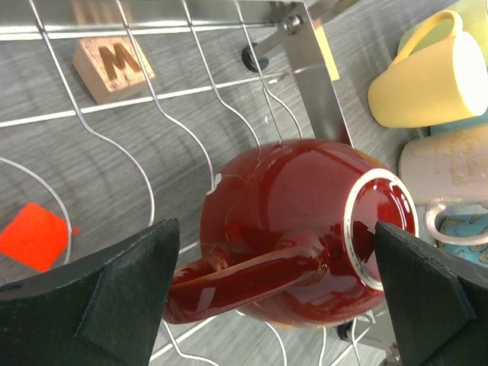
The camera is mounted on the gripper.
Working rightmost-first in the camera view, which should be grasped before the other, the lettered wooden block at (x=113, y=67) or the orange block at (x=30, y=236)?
The lettered wooden block.
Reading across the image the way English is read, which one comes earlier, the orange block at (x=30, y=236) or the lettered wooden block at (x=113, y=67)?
The orange block.
